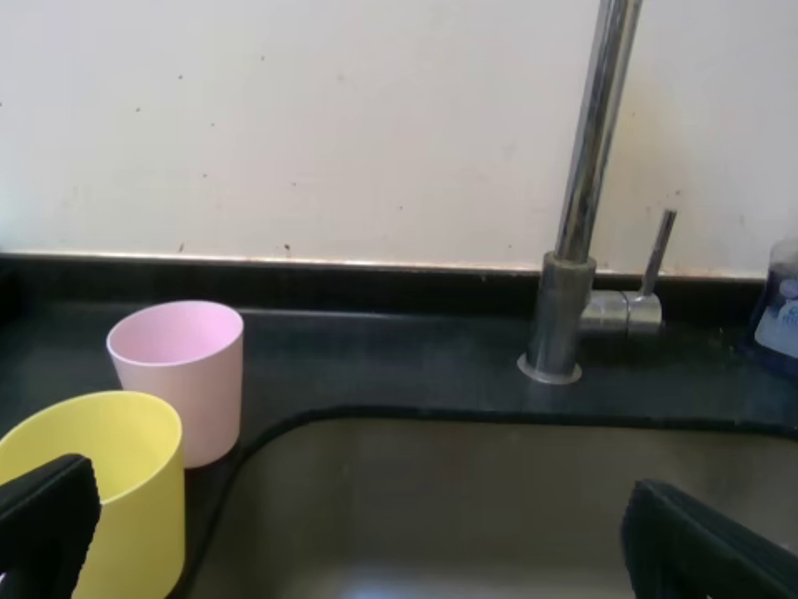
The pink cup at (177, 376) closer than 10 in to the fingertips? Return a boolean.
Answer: True
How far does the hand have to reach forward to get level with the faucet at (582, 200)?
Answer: About 29.0 cm.
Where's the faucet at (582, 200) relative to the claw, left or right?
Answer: From what I can see, right.
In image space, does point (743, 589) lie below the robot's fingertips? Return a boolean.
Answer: True.
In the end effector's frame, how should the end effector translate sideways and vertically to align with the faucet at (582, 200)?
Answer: The in-plane displacement from the gripper axis to the faucet at (582, 200) amounts to 14.5 cm to the right and 3.5 cm down.
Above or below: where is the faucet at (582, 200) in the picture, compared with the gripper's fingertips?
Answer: The faucet at (582, 200) appears above the gripper's fingertips in the picture.
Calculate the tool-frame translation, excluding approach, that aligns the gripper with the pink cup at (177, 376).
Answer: It's 10.1 cm to the left and 9.6 cm down in the gripper's frame.
